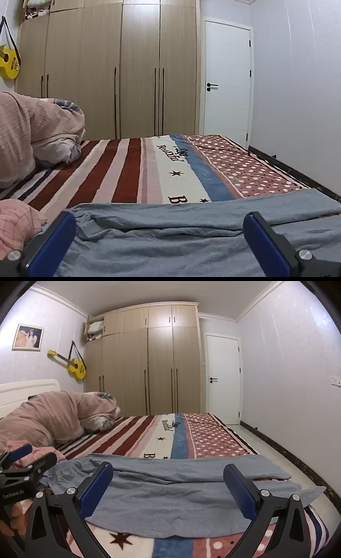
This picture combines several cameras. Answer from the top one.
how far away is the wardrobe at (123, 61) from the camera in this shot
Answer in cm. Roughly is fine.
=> 194
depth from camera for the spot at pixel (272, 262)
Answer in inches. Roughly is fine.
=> 3
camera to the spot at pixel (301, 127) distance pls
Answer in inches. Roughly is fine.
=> 75
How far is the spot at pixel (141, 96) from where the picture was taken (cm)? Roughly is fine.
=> 206
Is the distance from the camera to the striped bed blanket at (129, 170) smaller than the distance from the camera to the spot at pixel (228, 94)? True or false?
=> True
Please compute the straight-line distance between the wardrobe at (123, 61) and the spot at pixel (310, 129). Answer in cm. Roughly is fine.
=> 214
